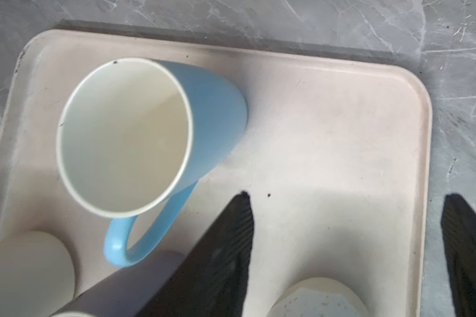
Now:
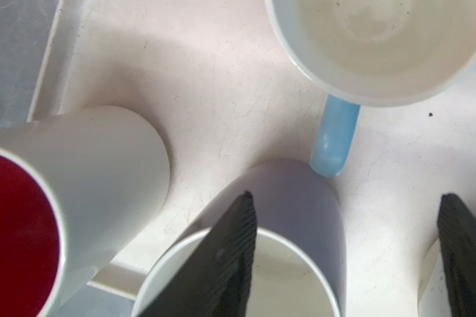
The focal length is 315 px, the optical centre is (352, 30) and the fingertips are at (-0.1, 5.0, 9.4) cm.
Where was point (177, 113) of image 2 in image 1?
[81, 228]
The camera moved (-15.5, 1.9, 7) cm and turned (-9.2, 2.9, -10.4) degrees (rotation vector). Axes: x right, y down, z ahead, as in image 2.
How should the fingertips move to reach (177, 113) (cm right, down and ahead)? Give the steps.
In image 1: (81, 228)
Lens distortion: small
Corrected for the turn = (81, 228) rotated by (9.2, -2.9, 10.4) degrees = (47, 121)
Shift in x = 47 − 177 = -130 px
Pixels from centre = 47 − 352 = -305 px
Depth = (focal length × move right − pixels from centre × move ahead) ÷ shift = (315 × (-15.5) − (-305) × 7) ÷ (-130) = (-4882.5 − (-2135)) ÷ (-130) = -2747.5 ÷ (-130) = 21.1 cm
Right of the camera ≈ -11.7 cm
Down from the camera ≈ 5.2 cm
From the fingertips = (right, down, depth) − fingertips = (-11.7, 5.2, 21.1) − (-0.1, 5.0, 9.4) = (-11.6, 0.2, 11.7) cm
Between the fingers? no
